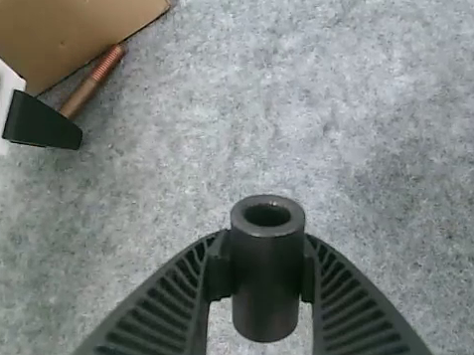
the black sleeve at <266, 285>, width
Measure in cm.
2.6 centimeters
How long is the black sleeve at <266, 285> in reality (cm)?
4.2 centimeters
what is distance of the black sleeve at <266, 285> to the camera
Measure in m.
0.117 meters
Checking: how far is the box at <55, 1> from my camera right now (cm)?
24.5 centimeters
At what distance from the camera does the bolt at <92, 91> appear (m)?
0.282 meters
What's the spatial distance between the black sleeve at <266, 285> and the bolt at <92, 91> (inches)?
8.6 inches
